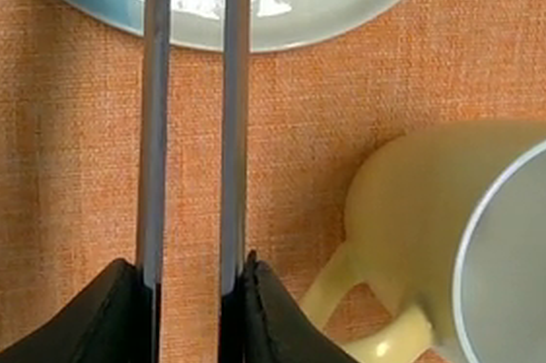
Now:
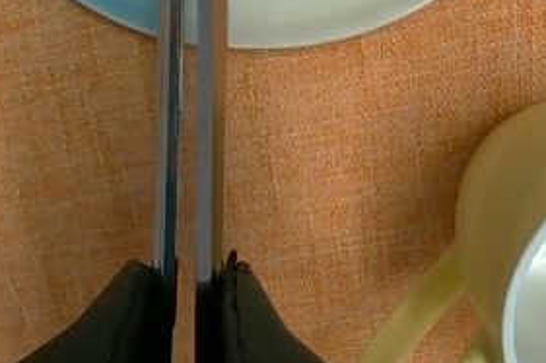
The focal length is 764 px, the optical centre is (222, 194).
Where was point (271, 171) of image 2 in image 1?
[182, 169]
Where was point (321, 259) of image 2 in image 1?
[217, 258]
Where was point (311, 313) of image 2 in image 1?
[202, 311]
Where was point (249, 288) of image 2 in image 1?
on the gripper
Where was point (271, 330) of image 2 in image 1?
on the gripper
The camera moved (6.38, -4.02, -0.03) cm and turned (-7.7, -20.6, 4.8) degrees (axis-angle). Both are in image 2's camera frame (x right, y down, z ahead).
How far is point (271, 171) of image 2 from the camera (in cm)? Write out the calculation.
In image 1: (182, 169)
Lens distortion: small
With the camera's turn undone = (182, 169) rotated by (7.7, 20.6, -4.8) degrees = (459, 52)
Disparity in x = 459 - 271 = 188 px
Pixels from centre = 459 - 222 = 237 px
Depth = (focal length * move right - pixels from centre * move ahead) / disparity = (764 * 6.38 - 237 * (-0.03)) / 188 = (4874.32 - (-7.11)) / 188 = 4881.43 / 188 = 26.0 cm
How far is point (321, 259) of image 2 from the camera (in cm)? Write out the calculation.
In image 1: (217, 258)
Lens distortion: small
With the camera's turn undone = (217, 258) rotated by (7.7, 20.6, -4.8) degrees = (505, 143)
Disparity in x = 505 - 321 = 184 px
Pixels from centre = 505 - 222 = 283 px
Depth = (focal length * move right - pixels from centre * move ahead) / disparity = (764 * 6.38 - 283 * (-0.03)) / 184 = (4874.32 - (-8.49)) / 184 = 4882.81 / 184 = 26.5 cm
